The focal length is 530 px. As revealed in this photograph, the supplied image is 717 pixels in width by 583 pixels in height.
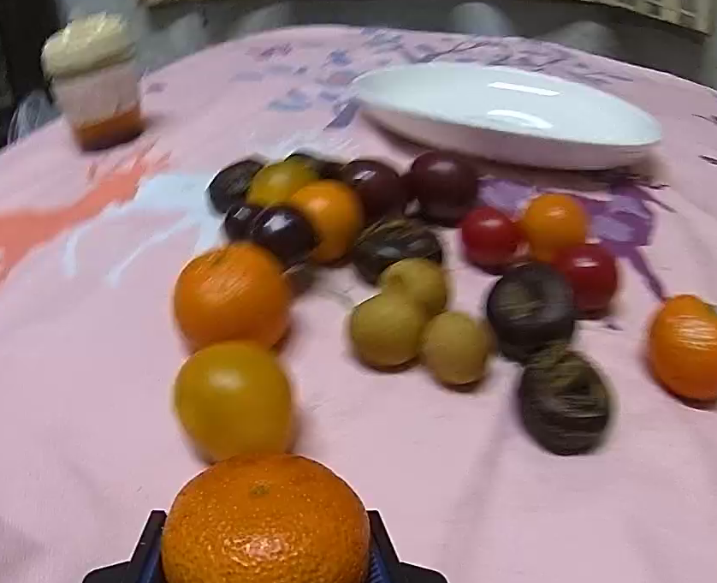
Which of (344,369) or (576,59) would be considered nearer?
(344,369)

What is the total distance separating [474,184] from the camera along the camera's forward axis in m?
0.273

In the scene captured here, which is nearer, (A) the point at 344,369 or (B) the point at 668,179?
(A) the point at 344,369

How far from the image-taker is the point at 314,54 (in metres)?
0.664

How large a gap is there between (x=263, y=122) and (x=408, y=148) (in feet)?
0.481

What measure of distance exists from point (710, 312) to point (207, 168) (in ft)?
1.054

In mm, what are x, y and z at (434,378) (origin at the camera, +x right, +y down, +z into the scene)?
(27, 30, 185)

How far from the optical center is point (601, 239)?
0.897 feet

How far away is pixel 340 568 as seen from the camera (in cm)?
9.3

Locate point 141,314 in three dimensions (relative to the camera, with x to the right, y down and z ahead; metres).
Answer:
(-0.096, 0.008, 0.221)

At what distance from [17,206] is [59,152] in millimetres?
117

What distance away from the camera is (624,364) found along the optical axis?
7.58 inches

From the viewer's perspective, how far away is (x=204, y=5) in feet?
4.220

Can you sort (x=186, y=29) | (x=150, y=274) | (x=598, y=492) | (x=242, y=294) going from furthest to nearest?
(x=186, y=29), (x=150, y=274), (x=242, y=294), (x=598, y=492)

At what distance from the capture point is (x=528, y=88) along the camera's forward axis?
0.488m

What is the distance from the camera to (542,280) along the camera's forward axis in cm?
19.3

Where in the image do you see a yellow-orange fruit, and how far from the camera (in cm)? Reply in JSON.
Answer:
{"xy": [234, 399], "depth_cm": 14.3}

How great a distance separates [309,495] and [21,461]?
0.112 meters

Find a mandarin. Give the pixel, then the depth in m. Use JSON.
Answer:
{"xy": [264, 546], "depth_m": 0.092}
